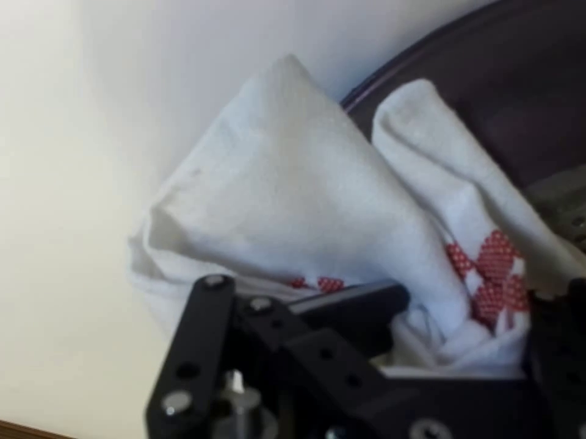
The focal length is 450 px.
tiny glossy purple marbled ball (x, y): Not in frame
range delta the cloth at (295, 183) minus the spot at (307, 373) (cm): 4.8
